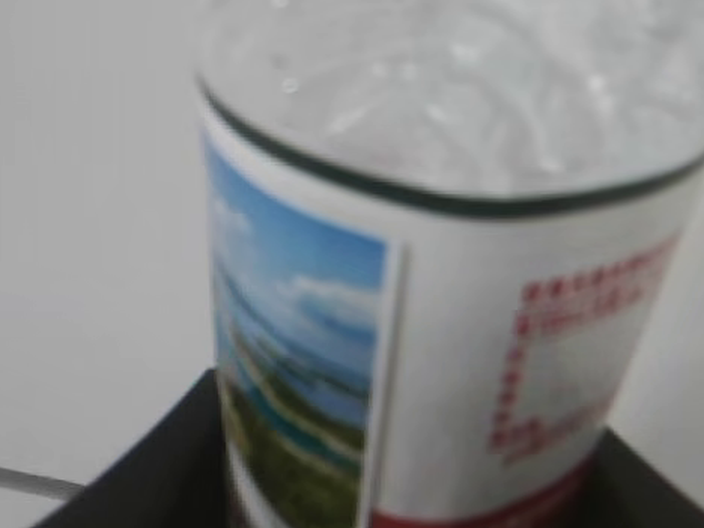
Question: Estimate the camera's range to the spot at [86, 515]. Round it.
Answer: 8 centimeters

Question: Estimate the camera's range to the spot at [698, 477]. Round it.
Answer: 19 centimeters

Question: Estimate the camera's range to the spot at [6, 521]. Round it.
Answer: 34 centimeters

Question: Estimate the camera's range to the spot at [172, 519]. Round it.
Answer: 8 centimeters

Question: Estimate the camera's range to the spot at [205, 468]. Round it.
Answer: 10 centimeters

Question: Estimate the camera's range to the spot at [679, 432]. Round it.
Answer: 20 centimeters

